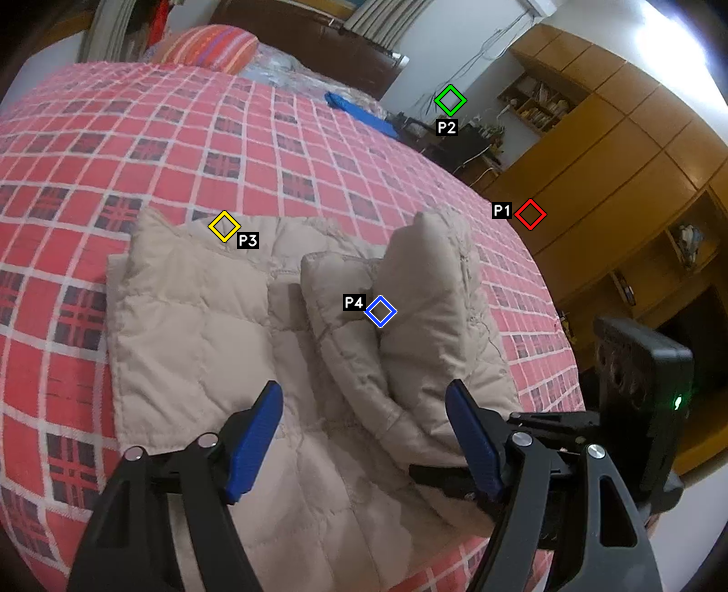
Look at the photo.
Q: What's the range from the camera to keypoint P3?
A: 198mm
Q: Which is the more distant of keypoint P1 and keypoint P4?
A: keypoint P1
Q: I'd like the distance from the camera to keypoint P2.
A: 2205mm
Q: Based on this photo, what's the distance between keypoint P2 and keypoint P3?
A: 3088mm
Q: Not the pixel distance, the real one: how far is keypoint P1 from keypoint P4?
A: 1936mm
